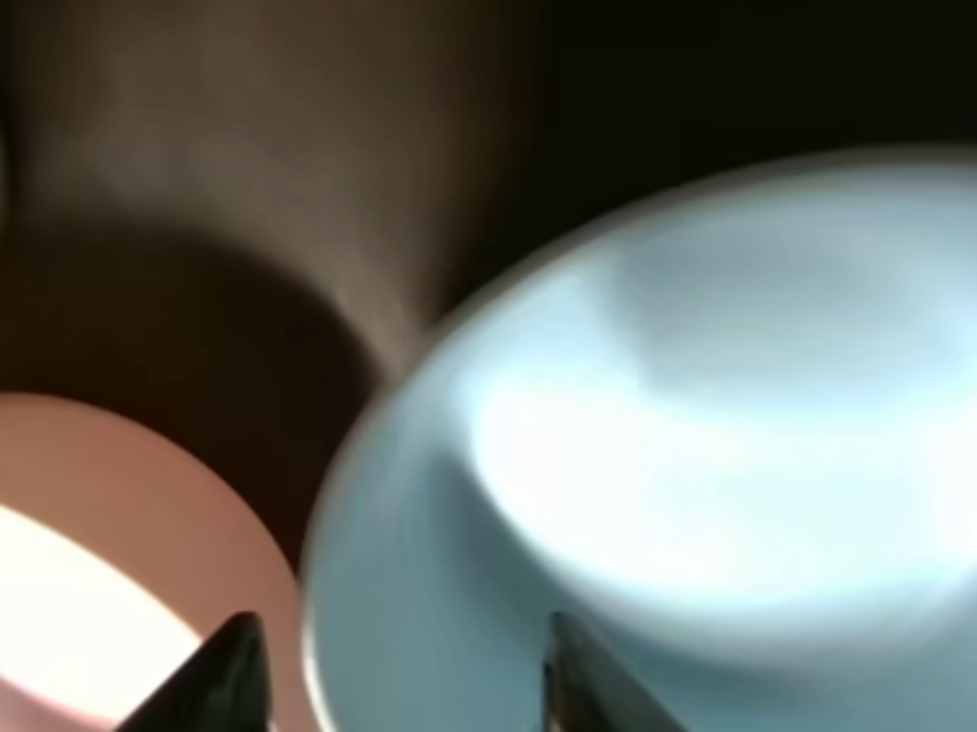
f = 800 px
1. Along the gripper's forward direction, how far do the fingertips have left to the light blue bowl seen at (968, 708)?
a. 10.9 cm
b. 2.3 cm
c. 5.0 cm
b
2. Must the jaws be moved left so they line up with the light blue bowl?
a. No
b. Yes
a
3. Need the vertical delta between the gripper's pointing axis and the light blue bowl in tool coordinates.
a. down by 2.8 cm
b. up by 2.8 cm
a
